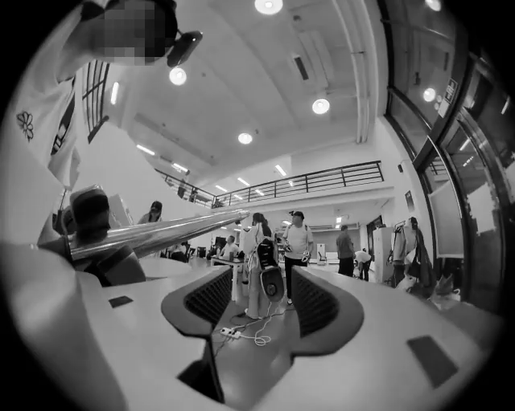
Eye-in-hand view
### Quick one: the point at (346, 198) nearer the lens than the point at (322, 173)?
Yes

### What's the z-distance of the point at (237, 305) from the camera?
In camera coordinates, the point at (237, 305) has a depth of 1.87 meters.

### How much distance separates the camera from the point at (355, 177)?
Looking through the camera, the point at (355, 177) is about 3.47 meters away.

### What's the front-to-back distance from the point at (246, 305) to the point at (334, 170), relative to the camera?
Relative to the point at (246, 305), the point at (334, 170) is further back by 2.03 meters.

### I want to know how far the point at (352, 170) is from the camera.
Along the camera's viewing axis, the point at (352, 170) is 3.56 meters out.

